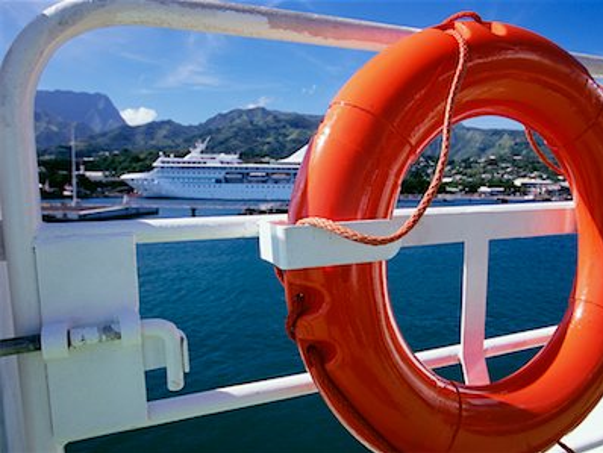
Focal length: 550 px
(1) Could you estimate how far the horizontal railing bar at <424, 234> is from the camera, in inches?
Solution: 42.8 inches
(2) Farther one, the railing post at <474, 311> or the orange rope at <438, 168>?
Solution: the railing post
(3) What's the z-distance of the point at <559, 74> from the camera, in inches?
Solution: 40.2 inches
